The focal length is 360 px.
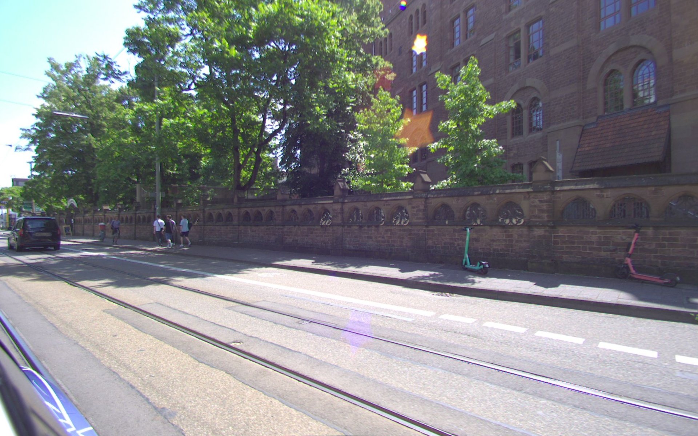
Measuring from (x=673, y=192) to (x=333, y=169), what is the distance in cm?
2126

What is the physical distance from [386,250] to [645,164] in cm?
1248

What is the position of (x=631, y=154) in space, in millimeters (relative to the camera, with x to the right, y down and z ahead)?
(12023, -2519, 15143)

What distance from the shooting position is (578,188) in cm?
872

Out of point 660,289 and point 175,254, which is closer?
point 660,289

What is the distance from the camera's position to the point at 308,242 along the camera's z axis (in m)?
14.9

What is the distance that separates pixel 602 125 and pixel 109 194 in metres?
43.5

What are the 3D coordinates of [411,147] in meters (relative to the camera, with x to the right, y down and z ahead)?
(2.82, -2.78, 15.04)

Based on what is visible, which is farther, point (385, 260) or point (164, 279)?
point (385, 260)

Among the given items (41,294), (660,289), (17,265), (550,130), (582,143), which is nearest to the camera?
(660,289)

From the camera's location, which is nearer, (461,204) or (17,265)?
(461,204)

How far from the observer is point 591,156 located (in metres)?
16.6

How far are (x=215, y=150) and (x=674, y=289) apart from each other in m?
17.9

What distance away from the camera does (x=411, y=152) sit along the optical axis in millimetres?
15138

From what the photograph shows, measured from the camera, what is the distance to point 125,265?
1341 centimetres

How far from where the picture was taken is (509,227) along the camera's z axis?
9720 mm

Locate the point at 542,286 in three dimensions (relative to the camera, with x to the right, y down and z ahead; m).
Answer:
(4.08, 1.39, 7.45)

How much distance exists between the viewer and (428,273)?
9.50 metres

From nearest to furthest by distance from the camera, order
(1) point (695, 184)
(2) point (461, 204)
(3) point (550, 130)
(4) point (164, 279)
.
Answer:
1. (1) point (695, 184)
2. (4) point (164, 279)
3. (2) point (461, 204)
4. (3) point (550, 130)

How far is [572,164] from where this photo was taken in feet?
57.0

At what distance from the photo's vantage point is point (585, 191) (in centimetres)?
867

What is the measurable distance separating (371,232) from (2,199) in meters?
89.2

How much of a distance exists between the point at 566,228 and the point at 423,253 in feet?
12.9
